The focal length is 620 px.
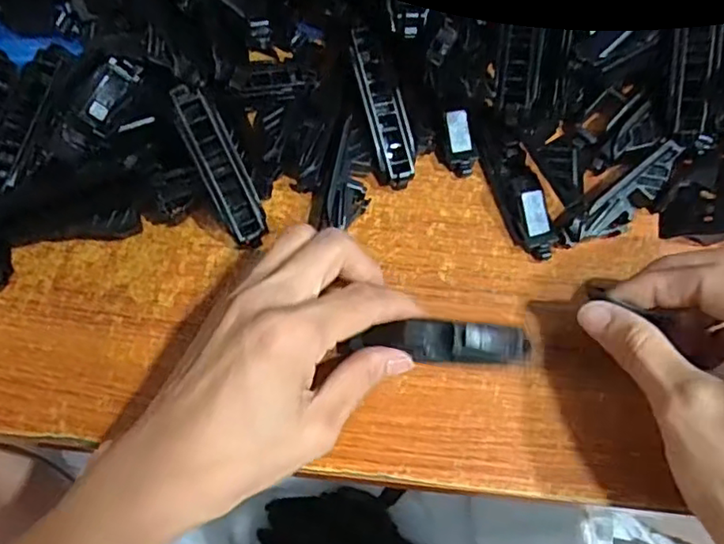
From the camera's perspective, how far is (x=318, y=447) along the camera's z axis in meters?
0.227

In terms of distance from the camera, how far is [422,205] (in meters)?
0.301

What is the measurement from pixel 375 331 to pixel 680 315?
12.4 cm

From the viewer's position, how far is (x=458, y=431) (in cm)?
26.0

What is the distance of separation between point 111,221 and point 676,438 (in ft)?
0.809

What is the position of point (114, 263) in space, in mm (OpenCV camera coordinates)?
(-116, -4, 289)

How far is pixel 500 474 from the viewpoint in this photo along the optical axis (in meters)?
0.253

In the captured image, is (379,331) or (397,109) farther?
(397,109)

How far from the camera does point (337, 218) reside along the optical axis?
281mm

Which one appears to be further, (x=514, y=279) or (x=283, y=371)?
(x=514, y=279)

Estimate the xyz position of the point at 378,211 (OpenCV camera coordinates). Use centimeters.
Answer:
(0.8, -2.9, 30.0)

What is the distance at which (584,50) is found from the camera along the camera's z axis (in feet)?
0.916

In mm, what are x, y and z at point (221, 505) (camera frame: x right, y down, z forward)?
(-48, 79, 209)

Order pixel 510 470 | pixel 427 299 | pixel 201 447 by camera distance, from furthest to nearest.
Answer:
1. pixel 427 299
2. pixel 510 470
3. pixel 201 447

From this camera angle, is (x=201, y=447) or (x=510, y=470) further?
(x=510, y=470)

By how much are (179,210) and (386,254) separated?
10.1 cm

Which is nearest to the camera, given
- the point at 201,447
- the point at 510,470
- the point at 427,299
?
the point at 201,447

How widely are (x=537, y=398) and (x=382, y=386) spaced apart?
0.066 m

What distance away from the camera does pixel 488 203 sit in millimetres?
301

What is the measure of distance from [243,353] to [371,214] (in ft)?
0.370

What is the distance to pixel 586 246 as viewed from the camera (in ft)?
0.959

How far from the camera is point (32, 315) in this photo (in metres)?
0.279

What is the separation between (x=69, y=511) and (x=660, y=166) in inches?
11.39
